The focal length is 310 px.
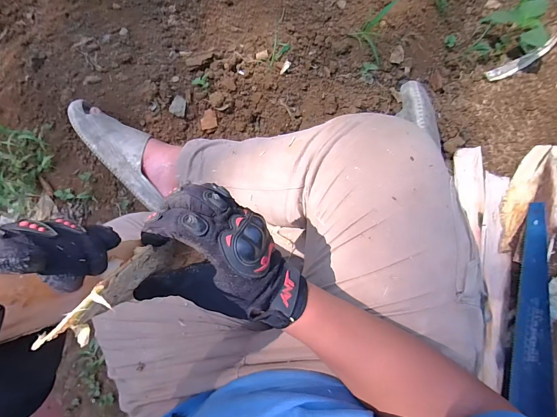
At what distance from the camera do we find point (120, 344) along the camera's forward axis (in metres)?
0.49

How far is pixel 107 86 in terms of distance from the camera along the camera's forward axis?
69.4 centimetres

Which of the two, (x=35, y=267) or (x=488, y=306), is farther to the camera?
(x=488, y=306)

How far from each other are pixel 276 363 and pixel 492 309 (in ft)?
1.20

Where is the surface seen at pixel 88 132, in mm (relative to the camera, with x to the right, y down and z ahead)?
(-354, -142, 611)

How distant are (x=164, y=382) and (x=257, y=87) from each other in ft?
1.81

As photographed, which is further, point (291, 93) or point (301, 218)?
point (291, 93)

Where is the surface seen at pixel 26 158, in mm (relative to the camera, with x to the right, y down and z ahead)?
(-602, -120, 794)

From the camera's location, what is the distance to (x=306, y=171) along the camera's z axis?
0.44 meters

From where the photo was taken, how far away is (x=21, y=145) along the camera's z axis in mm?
783

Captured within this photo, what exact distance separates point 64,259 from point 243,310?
15.1cm

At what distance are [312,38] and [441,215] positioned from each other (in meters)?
0.50

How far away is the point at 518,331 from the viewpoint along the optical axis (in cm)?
46.3

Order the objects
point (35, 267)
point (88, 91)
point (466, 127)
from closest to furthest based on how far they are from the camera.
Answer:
point (35, 267) < point (466, 127) < point (88, 91)

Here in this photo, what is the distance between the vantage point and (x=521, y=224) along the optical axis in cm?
50.2

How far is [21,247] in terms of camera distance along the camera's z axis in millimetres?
173

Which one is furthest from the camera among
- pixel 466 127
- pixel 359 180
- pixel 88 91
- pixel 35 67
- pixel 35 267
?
pixel 35 67

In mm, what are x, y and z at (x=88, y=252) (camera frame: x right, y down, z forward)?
(-121, 28, 208)

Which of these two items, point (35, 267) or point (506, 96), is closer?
point (35, 267)

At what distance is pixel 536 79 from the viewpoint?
609 mm

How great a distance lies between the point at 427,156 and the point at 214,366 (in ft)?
1.30

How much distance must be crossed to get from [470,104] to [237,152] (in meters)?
0.49

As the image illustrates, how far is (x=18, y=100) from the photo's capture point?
31.75 inches
